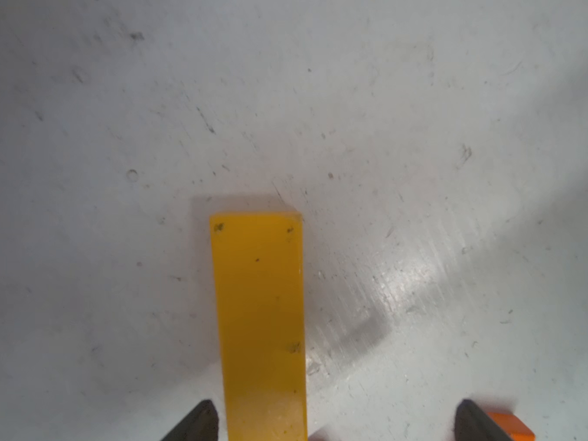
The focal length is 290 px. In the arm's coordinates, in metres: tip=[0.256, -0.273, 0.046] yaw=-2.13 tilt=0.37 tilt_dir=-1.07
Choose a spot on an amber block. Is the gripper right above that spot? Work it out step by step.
Amber block: at (259, 339)
Spot straight below the gripper: (309, 360)
Offset right in the image ≈ -0.019 m
Offset up in the image ≈ 0.017 m
Image right, in the arm's axes = (cos(yaw), sin(yaw)) = (cos(-2.13), sin(-2.13)) = (-0.531, -0.848)
Image up, in the arm's axes = (-sin(yaw), cos(yaw)) = (0.848, -0.531)
Move = offset right × image right + offset up × image up = -0.019 × (-0.531, -0.848) + 0.017 × (0.848, -0.531) = (0.025, 0.007) m
New position = tip + move = (0.256, -0.273) + (0.025, 0.007) = (0.281, -0.266) m
Distance to move = √(0.025² + 0.007²) = 0.026 m
Lined up (within 0.02 m)? 0.026 ≥ 0.02, so no
